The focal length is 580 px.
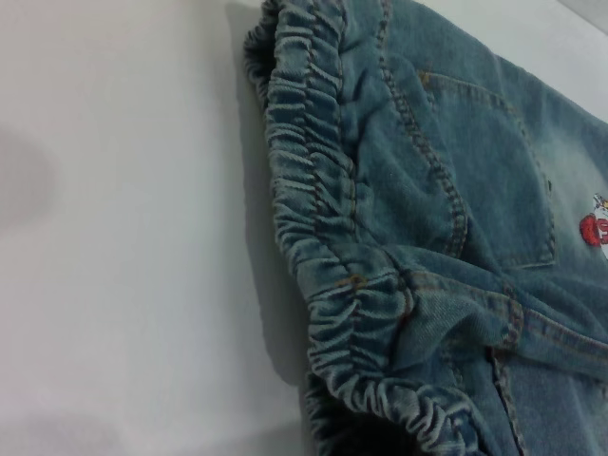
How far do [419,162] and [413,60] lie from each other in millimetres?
74

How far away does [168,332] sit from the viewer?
20.6cm

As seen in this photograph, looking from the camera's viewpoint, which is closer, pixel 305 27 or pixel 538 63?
pixel 305 27

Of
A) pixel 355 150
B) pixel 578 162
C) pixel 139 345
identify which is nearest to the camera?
pixel 139 345

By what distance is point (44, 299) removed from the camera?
18.4 cm

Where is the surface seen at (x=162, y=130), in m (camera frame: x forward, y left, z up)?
(0.230, 0.054, 0.040)

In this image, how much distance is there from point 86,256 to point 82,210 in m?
0.016

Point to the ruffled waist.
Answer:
(314, 218)

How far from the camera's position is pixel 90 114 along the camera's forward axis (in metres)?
0.211

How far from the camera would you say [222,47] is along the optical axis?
0.865ft

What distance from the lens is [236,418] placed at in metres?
0.215

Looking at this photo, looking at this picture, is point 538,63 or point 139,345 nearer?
point 139,345

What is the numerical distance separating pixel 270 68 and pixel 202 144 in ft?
0.196

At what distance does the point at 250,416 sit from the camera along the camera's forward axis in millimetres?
219

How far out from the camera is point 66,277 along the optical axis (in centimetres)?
18.9

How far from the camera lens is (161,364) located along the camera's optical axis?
201 millimetres

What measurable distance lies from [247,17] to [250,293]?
13.7 cm

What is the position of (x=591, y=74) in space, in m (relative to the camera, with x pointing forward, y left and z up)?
(0.580, -0.289, 0.155)
